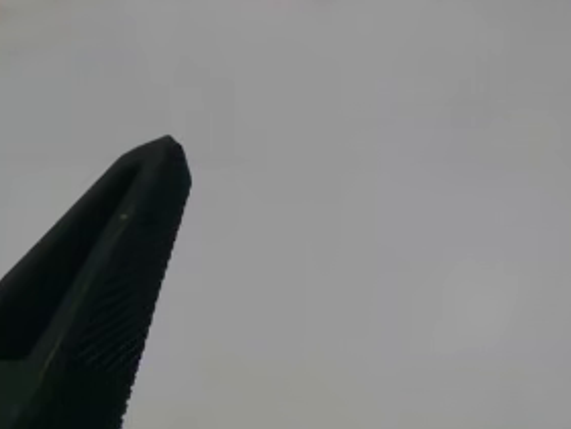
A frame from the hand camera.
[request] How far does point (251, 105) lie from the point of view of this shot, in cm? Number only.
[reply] 37.2
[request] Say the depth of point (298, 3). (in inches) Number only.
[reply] 17.6
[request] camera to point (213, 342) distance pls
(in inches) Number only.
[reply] 10.6
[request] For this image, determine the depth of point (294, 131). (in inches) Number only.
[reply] 13.9
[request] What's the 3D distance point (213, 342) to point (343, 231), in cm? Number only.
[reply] 7.6
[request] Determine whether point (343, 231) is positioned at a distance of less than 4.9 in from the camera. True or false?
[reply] False
